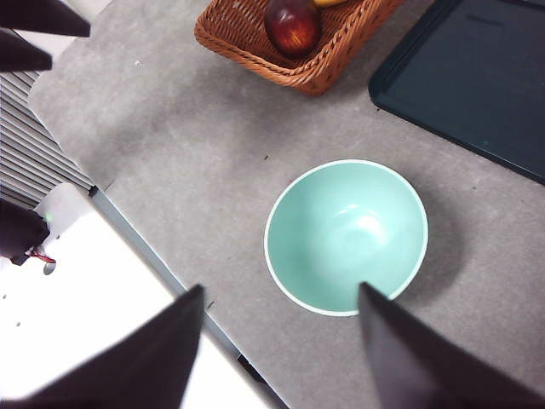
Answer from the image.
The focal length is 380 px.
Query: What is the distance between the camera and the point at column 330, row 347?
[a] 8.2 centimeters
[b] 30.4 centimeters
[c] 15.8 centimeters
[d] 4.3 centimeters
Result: [b]
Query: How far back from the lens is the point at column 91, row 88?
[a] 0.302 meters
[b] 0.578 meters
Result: [b]
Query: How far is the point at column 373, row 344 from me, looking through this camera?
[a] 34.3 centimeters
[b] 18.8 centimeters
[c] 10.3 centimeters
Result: [c]
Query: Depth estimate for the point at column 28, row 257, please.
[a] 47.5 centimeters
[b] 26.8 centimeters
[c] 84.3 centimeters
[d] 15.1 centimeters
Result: [a]
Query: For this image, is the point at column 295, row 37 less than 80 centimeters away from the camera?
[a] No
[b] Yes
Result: [b]
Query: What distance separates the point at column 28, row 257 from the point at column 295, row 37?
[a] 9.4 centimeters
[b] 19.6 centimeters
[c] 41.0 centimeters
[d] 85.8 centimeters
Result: [c]
